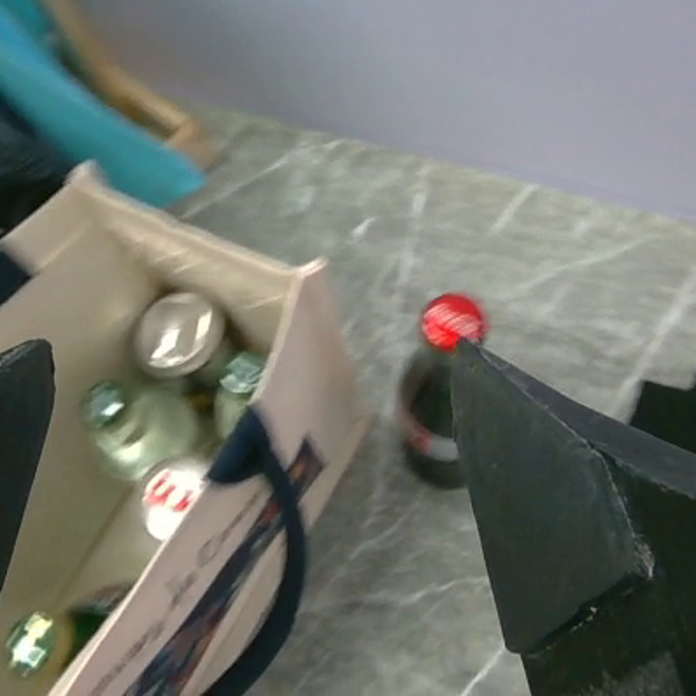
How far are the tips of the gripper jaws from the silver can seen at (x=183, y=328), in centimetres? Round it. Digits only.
28
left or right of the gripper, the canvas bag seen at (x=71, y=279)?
left
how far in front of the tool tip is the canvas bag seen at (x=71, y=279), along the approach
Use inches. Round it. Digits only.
6
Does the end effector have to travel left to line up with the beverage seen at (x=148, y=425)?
Yes
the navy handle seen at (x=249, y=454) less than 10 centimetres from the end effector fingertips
No
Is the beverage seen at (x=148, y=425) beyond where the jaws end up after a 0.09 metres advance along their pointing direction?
Yes
